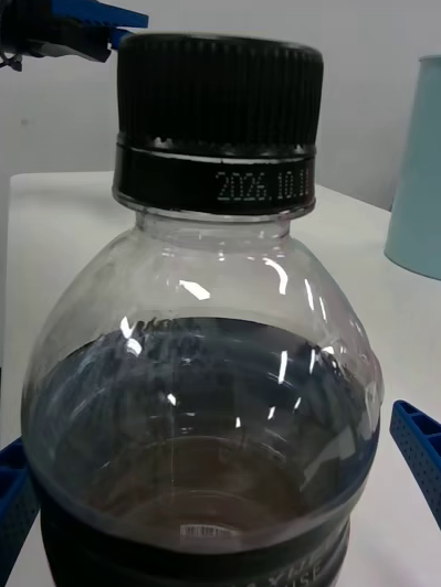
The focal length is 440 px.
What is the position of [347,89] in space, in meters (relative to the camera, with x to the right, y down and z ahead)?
(0.488, -0.783, 1.652)

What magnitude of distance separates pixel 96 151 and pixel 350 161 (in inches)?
40.29

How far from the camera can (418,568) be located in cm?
17.8

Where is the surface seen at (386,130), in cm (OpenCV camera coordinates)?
(69.4, -68.3, 180.0)

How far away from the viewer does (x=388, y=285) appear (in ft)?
1.488

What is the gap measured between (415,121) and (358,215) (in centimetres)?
25.4

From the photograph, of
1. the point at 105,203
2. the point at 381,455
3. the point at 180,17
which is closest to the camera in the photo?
the point at 381,455

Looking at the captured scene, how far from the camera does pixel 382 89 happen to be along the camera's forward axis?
1713 mm

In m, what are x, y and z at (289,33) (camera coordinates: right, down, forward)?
(0.235, -0.896, 1.481)

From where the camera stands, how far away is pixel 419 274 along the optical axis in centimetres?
48.6

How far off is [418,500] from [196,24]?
4.936ft

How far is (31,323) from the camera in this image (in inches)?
13.50

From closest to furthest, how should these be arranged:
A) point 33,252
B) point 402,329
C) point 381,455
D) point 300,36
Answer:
point 381,455 → point 402,329 → point 33,252 → point 300,36

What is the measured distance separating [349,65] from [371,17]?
0.178m

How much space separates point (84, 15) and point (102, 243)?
9.65 inches

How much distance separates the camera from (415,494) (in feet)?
0.693

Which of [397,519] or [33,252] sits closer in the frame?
[397,519]

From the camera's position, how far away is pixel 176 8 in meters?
1.322

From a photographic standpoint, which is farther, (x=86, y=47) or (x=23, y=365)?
(x=86, y=47)

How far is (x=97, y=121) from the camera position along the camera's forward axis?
1383 mm

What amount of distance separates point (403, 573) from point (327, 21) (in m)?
1.743

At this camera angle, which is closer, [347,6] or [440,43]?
[347,6]

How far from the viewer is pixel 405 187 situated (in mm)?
486
